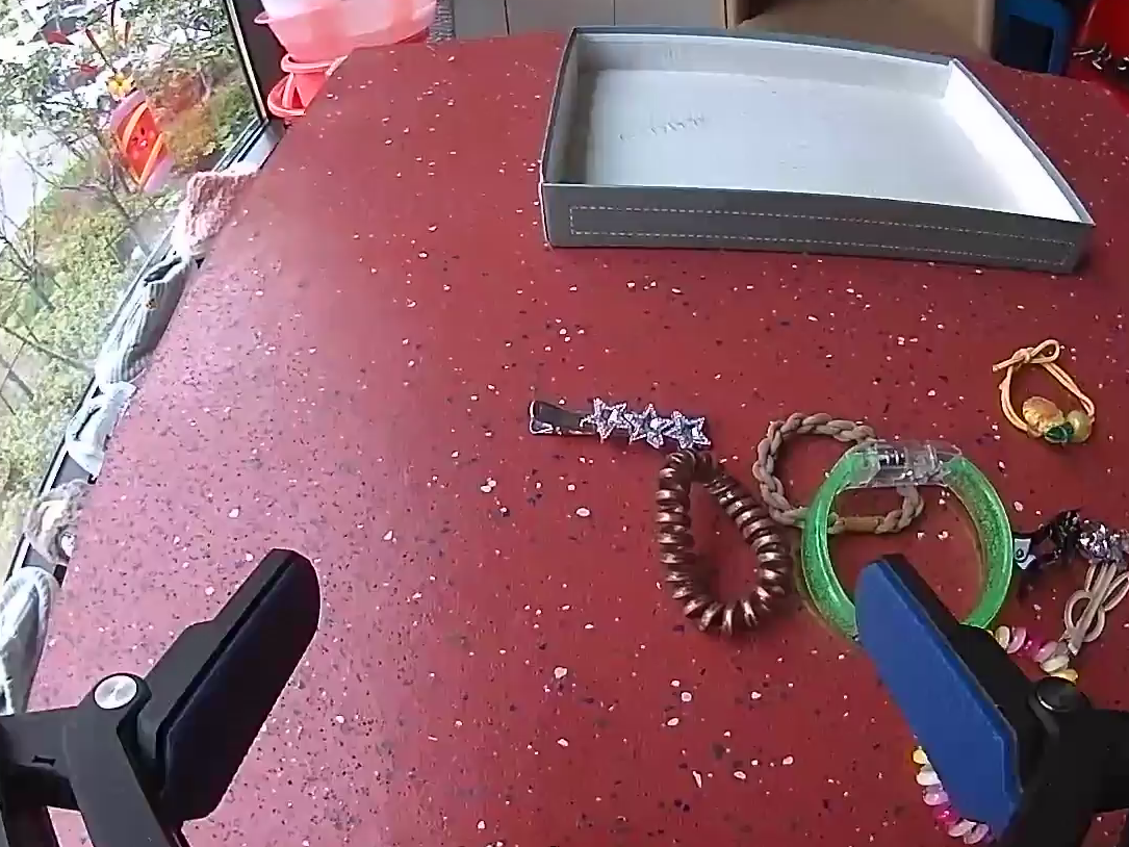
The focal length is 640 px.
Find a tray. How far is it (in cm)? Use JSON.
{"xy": [677, 136], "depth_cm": 35.3}
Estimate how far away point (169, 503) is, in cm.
21.0
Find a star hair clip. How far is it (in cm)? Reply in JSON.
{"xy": [655, 428], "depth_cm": 22.0}
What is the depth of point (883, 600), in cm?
9.2
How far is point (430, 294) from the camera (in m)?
0.279
